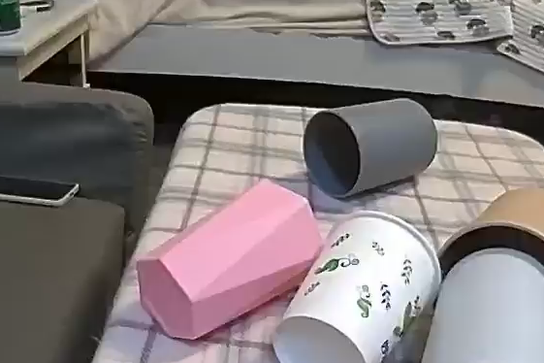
Prompt: Moving a pointer rightward across the image, is the pink faceted cup located at 227,259 reached after the white leaf-print cup located at 358,303?
Response: no

Prompt: Suppose the robot picks up the white leaf-print cup located at 358,303, then the phone. Which way does its hand move between the picks, right or left?
Response: left

Prompt: If x increases rightward in the image, is the image x of the phone minus the image x of the pink faceted cup located at 227,259 negative or positive?
Response: negative

Prompt: Taking the top-left corner as the origin, which would have the maximum y pixel coordinate, the grey cup located at 369,148 or the pink faceted cup located at 227,259?
Response: the pink faceted cup

Prompt: To reach the tan cup located at 537,235 from the image centre, should the gripper move towards or away from the image's left edge?
Response: away from

